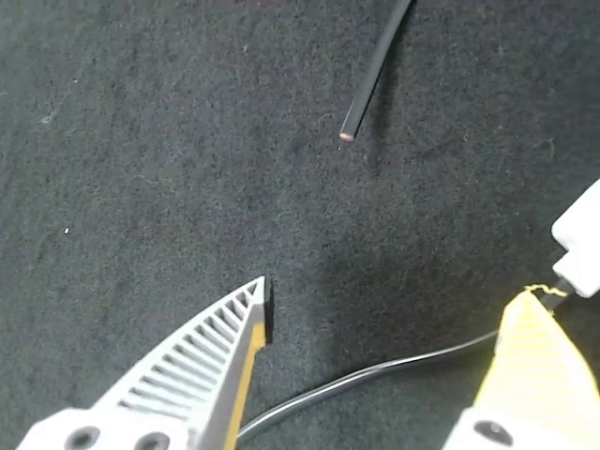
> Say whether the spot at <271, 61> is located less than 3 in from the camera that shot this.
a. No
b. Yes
a. No
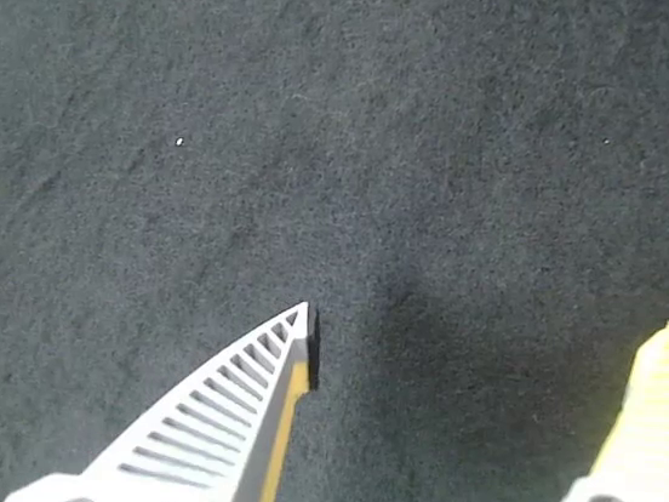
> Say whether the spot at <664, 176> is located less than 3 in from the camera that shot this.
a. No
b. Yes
a. No
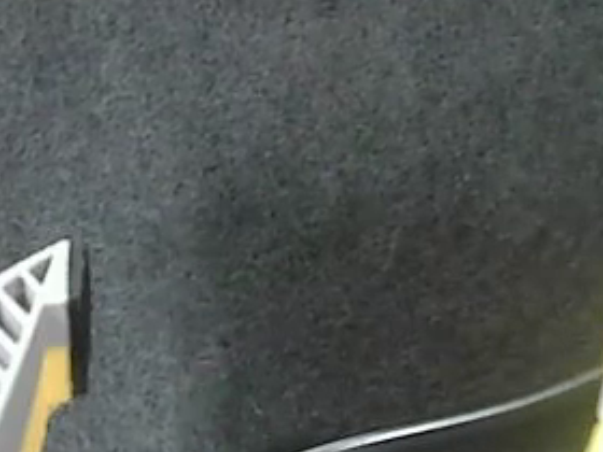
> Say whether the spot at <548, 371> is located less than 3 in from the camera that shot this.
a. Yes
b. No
b. No
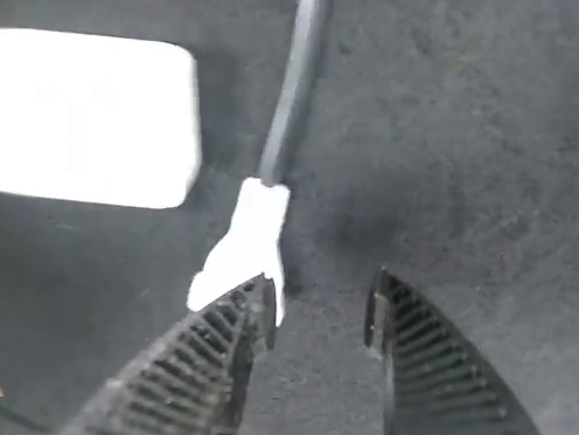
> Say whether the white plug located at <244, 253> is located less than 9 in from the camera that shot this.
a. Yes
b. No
a. Yes
